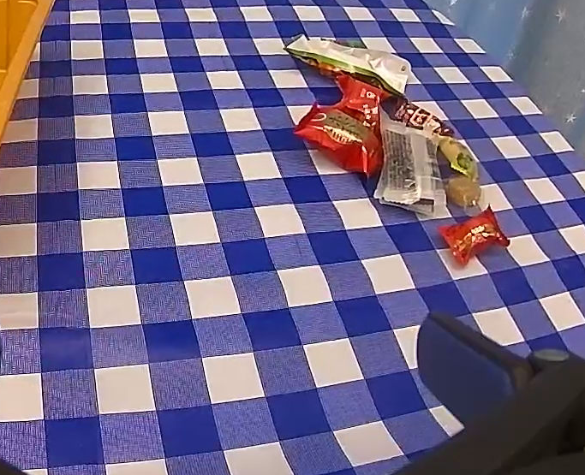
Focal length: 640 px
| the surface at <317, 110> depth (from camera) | 47 cm |
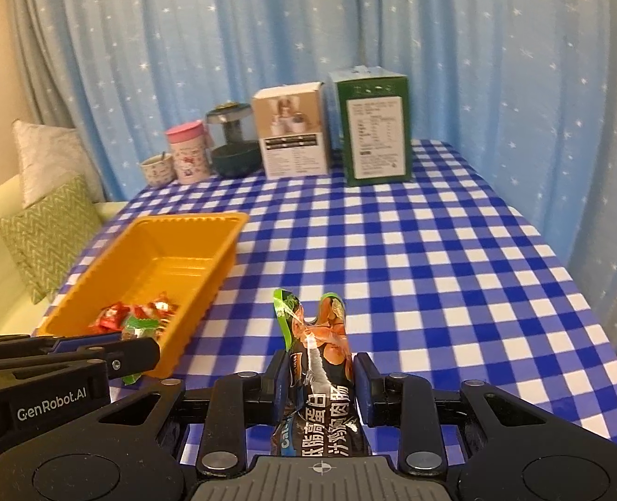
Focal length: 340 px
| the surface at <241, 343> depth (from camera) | 38 cm |
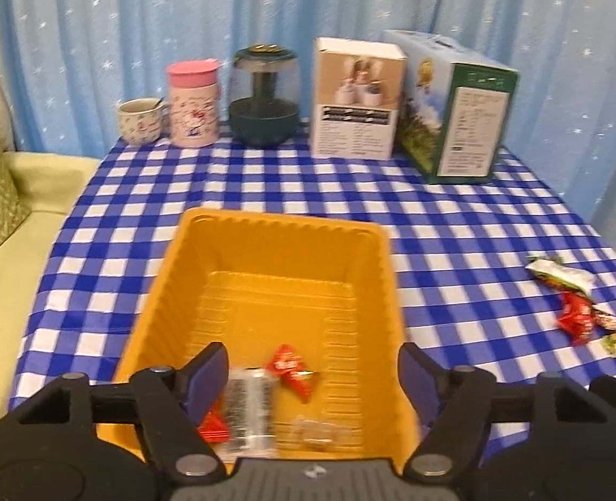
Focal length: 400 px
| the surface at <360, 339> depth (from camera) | 38 cm |
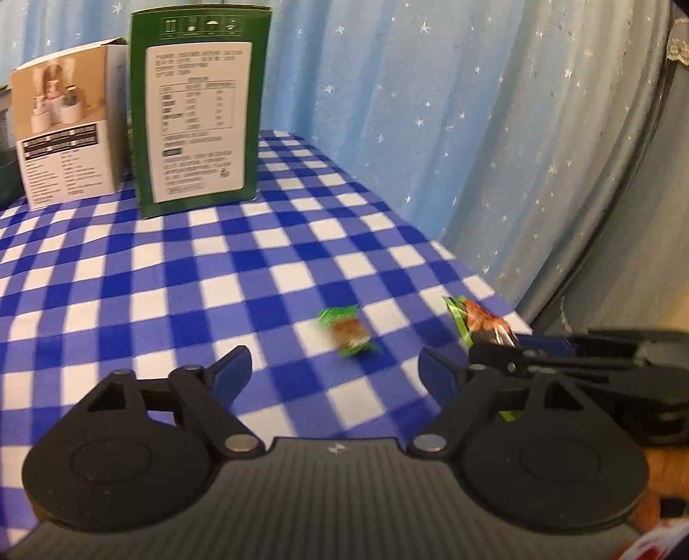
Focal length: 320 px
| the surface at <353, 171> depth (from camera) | 71 cm |
